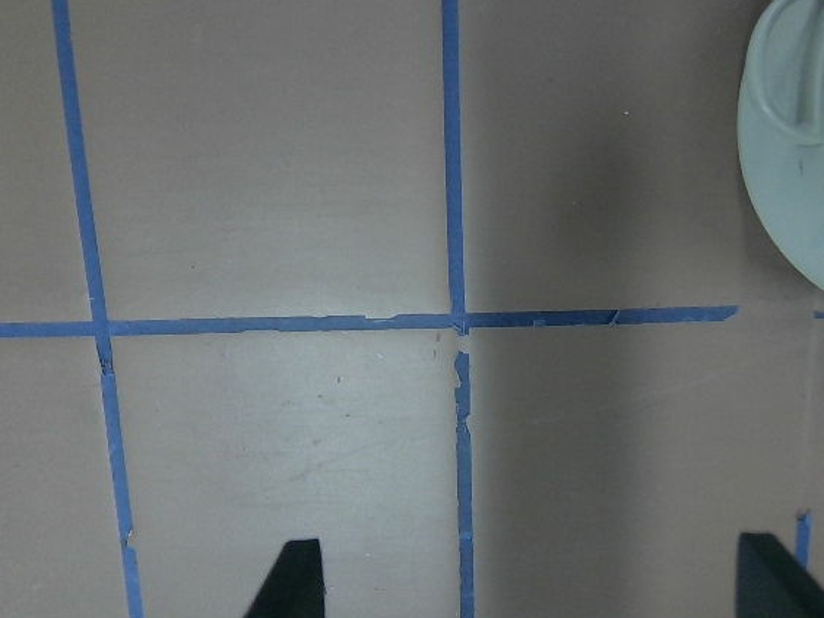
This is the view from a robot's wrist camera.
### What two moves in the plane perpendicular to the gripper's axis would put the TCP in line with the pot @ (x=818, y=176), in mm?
157 right, 103 up

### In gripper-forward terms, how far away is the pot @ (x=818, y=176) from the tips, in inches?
7.4

